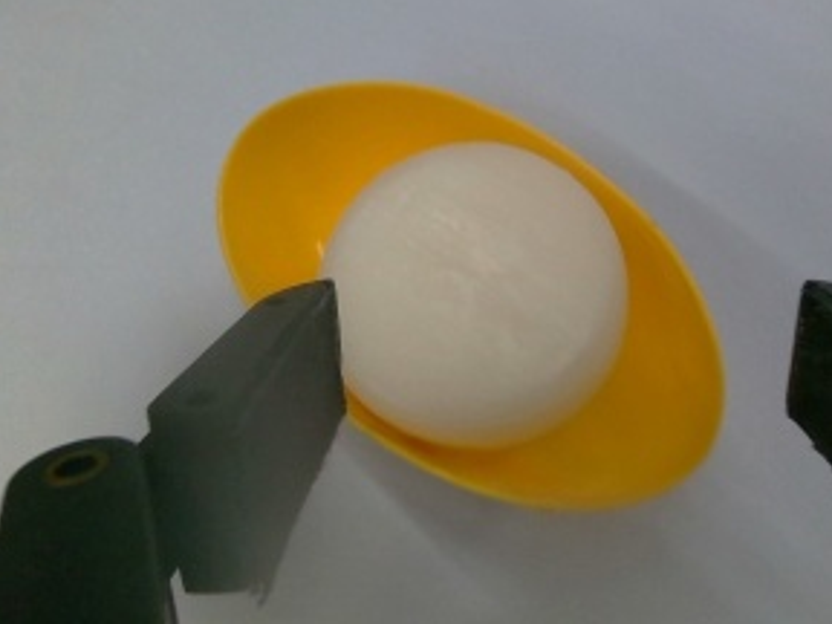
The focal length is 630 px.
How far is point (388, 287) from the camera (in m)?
0.126
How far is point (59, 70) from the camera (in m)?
0.238
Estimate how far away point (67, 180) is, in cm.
22.1
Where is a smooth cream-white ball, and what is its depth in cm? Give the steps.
Location: (475, 267)
Endpoints: (450, 145), (508, 442)
Span in the image = sqrt((508 - 450)^2 + (442 - 145)^2) = 303 px
Physical span: about 6.5 cm
Depth = focal length * physical span / span in the image = 630 * 6.5 / 303 = 13.5 cm
